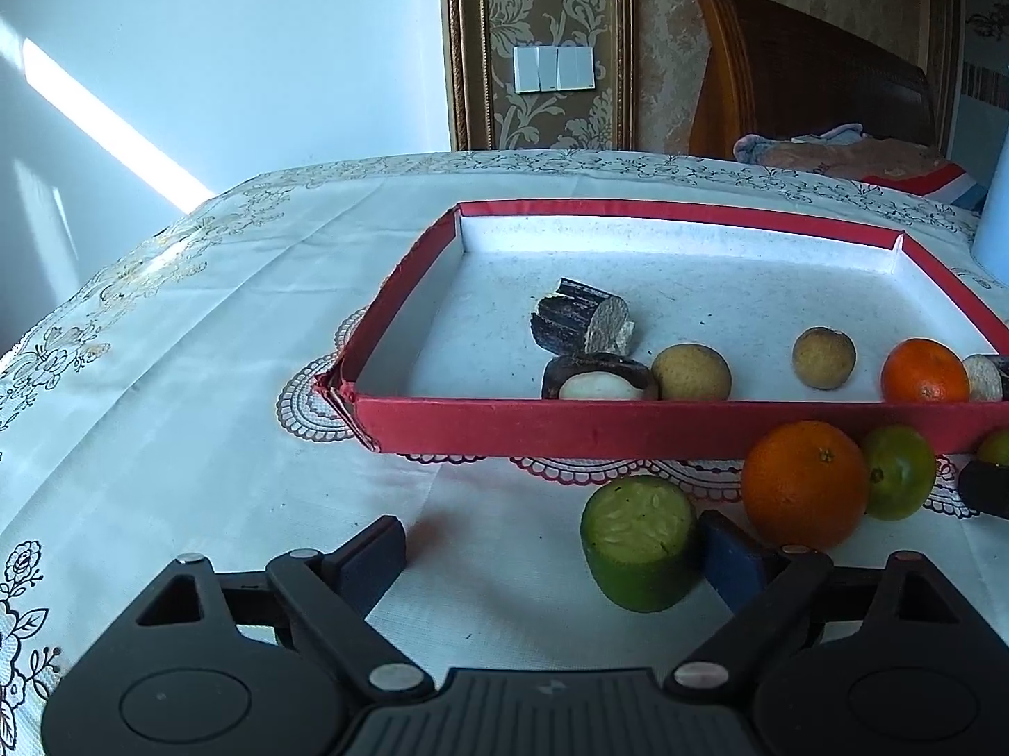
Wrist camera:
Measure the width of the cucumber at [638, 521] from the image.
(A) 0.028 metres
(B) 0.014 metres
A
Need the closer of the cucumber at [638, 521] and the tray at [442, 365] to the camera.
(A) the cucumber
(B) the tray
A
